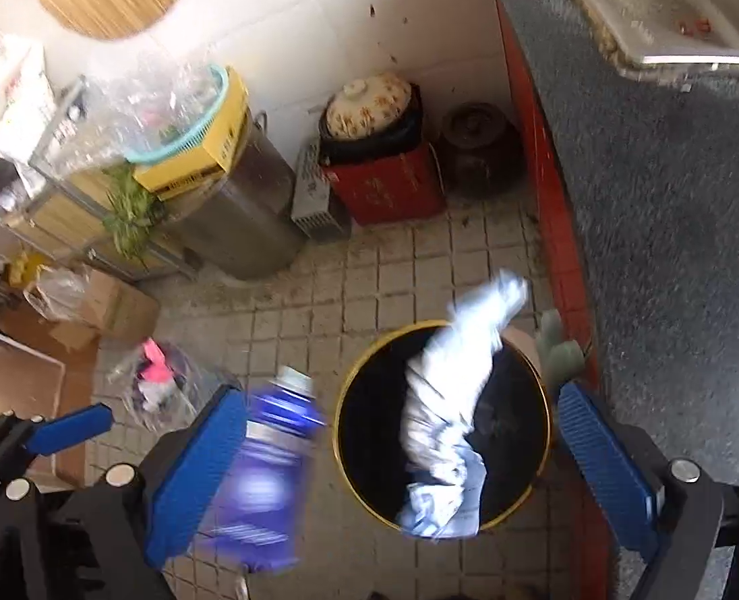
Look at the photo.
Tell me the distance from the viewpoint to pixel [425, 216]. I need it in centimetres. -> 112.2
From this vantage point, how far off is pixel [591, 463]? I need it in centimetres. -> 9.0
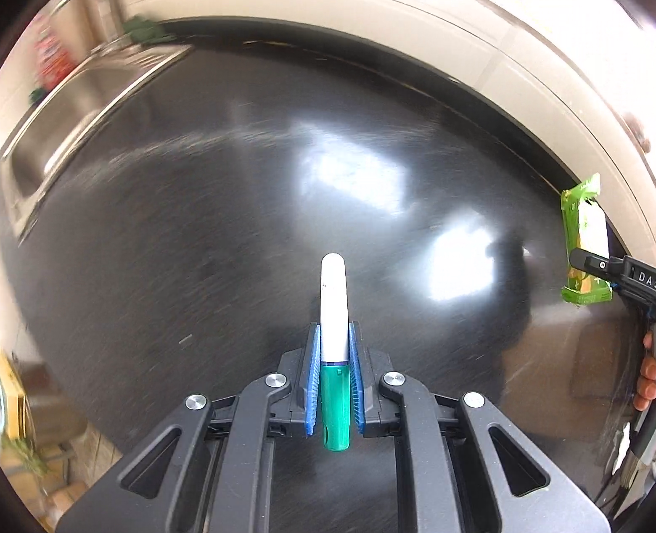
Tell me the distance from the viewpoint to pixel [424, 75]. I need it in centimetres. -> 25.8
From this vantage point, how far off is pixel [242, 72]? I need it in centimetres. -> 25.9
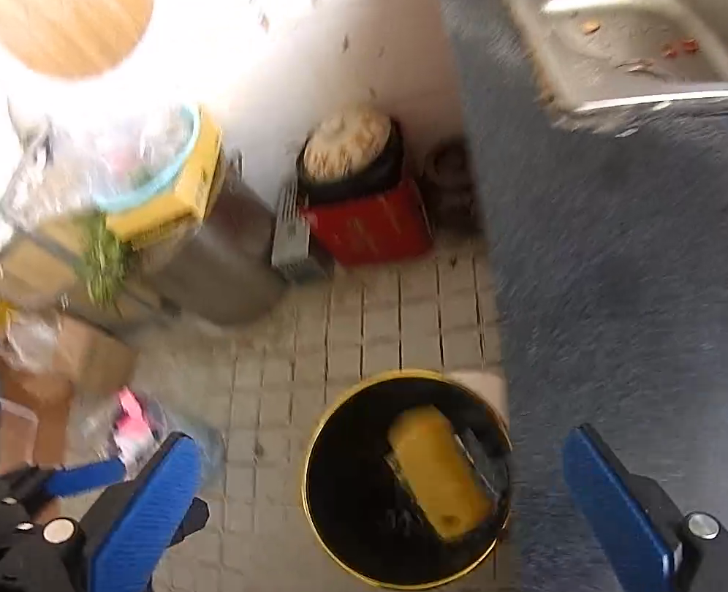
Tell me the distance from the viewpoint to pixel [377, 532]. I need it in centimetres. -> 60.4
From this vantage point, how far off is pixel [186, 367]? I need it in centimetres. -> 136.0
